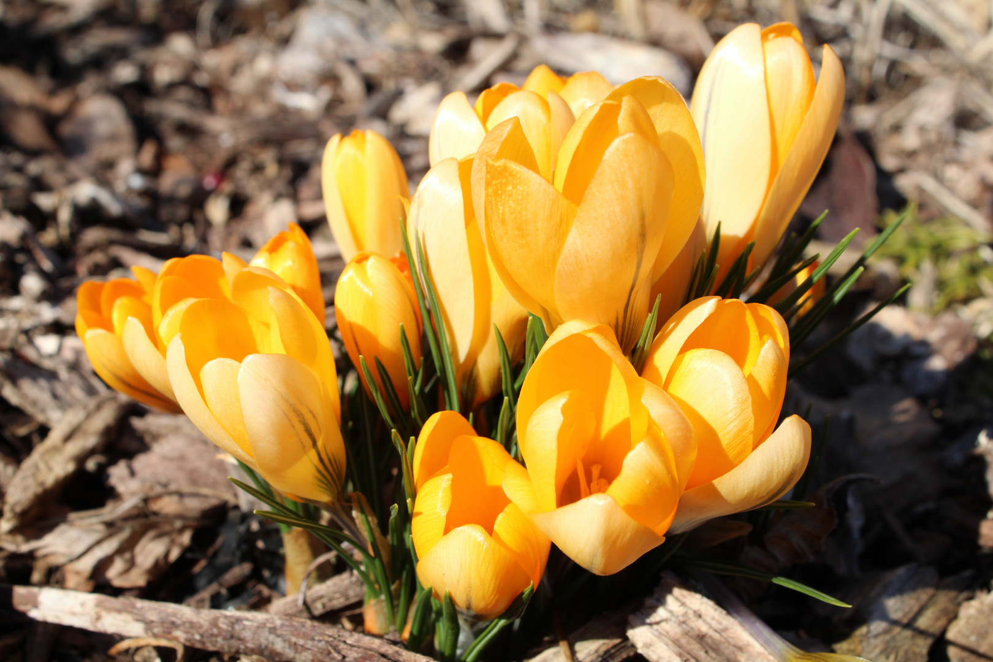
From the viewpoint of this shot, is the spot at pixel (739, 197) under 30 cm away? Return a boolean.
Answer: True
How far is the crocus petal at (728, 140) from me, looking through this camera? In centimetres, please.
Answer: 13.6
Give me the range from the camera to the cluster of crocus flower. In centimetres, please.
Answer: 12.2
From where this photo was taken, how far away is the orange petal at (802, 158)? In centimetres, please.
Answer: 13.2
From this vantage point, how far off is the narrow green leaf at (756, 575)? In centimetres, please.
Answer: 13.9
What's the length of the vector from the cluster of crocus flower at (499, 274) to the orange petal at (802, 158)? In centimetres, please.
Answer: 5.4
